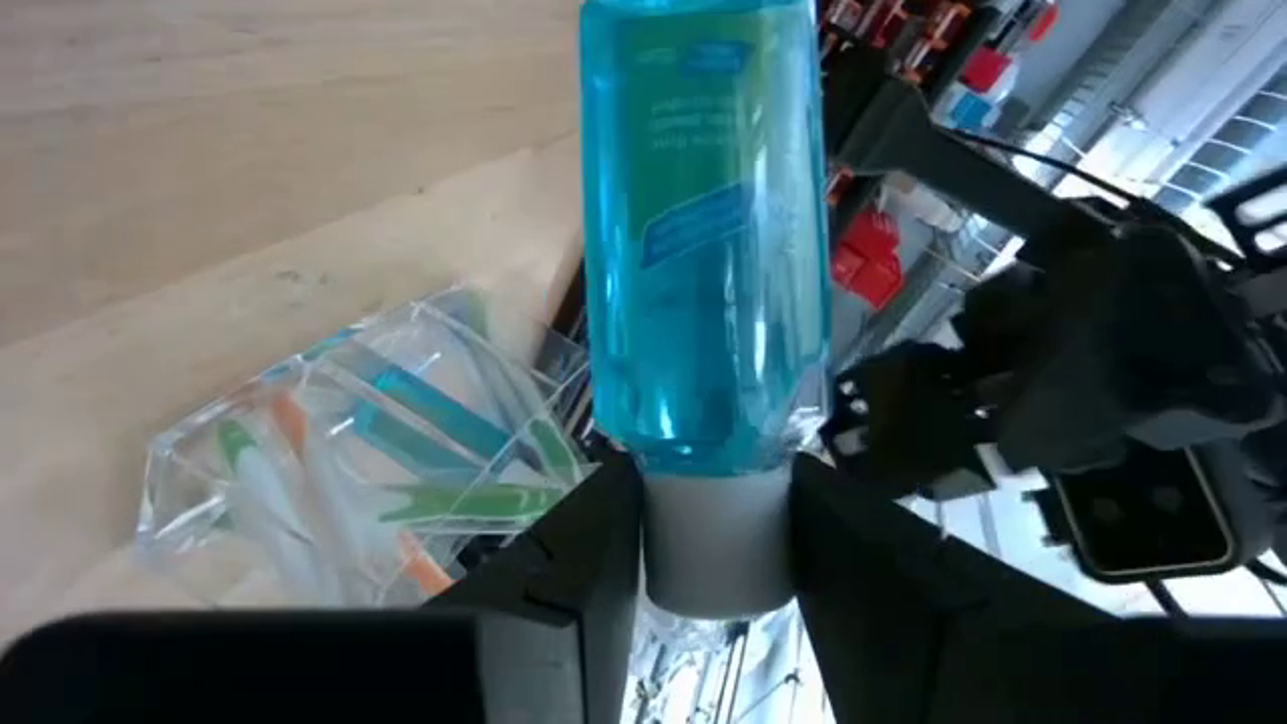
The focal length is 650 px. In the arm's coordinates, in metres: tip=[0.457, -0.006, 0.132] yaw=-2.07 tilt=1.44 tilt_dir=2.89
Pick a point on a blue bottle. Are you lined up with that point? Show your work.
Blue bottle: at (700, 222)
Spot straight below the gripper: (16, 99)
Error right in the image ≈ 0.032 m
Error up in the image ≈ 0.024 m, ignoring height (the point only appears below the landing spot because of the viewpoint)
Image right, in the arm's axes = (cos(yaw), sin(yaw)) = (cos(-2.07), sin(-2.07)) = (-0.479, -0.878)
Image up, in the arm's axes = (-sin(yaw), cos(yaw)) = (0.878, -0.479)
Move = error right × image right + error up × image up = 0.032 × (-0.479, -0.878) + 0.024 × (0.878, -0.479) = (0.006, -0.040) m
New position = tip + move = (0.457, -0.006) + (0.006, -0.040) = (0.463, -0.046) m
Distance to move = √(0.006² + (-0.040)²) = 0.040 m
Lined up (within 0.02 m)? 0.040 ≥ 0.02, so no
